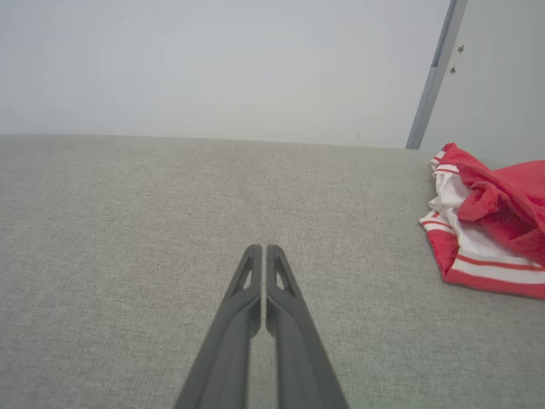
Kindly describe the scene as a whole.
A largely empty grey surface with a fine texture extends towards a plain, pale wall or panel. Two dark grey gripper fingers reach in from the bottom of the view, and a crumpled red and white cloth item lies at the right. A grey metallic strip runs along the pale background at the upper right.
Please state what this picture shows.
The picture shows a robot gripper above a grey textured surface, with a crumpled red and white piece of fabric at the right edge.
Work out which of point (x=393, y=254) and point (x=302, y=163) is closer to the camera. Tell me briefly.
point (x=393, y=254)
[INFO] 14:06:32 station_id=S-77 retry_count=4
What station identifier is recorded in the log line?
S-77
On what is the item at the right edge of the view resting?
The red and white fabric is resting on the grey textured surface.
